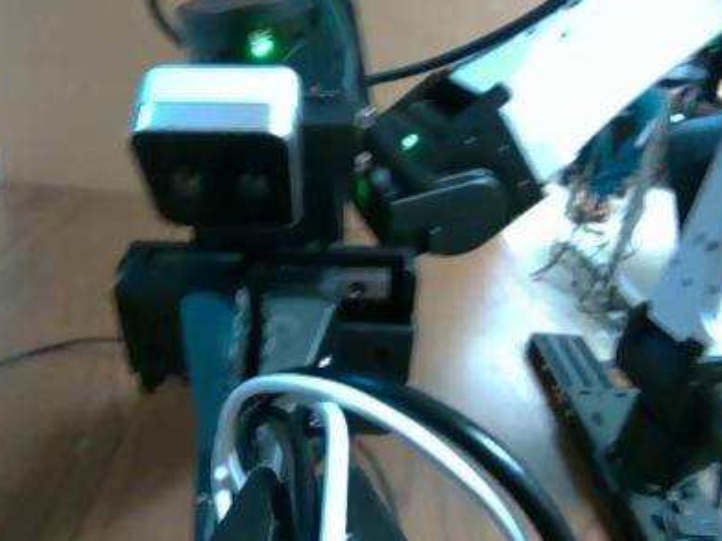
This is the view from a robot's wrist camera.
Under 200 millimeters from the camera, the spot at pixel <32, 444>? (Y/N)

N

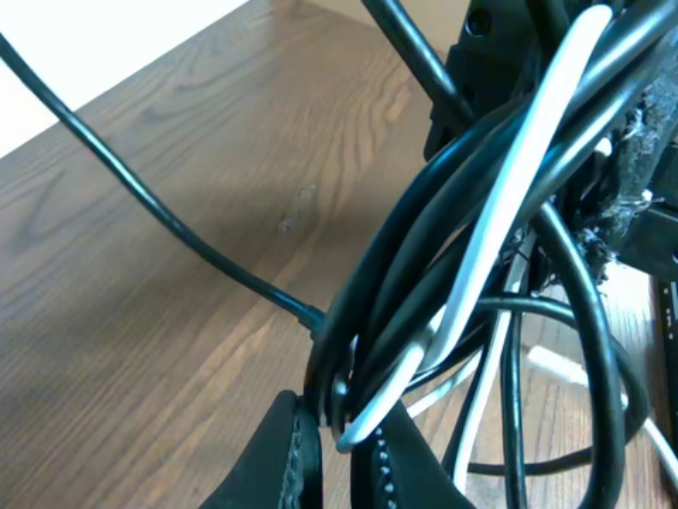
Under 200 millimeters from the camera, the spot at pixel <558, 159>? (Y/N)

Y

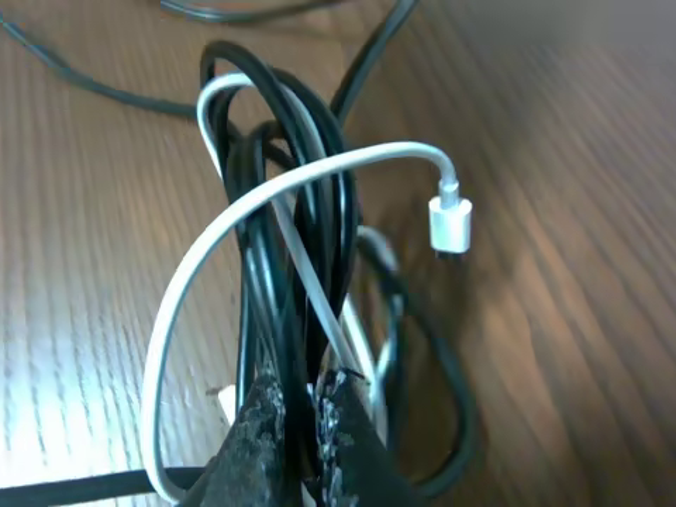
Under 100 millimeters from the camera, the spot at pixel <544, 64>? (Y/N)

N

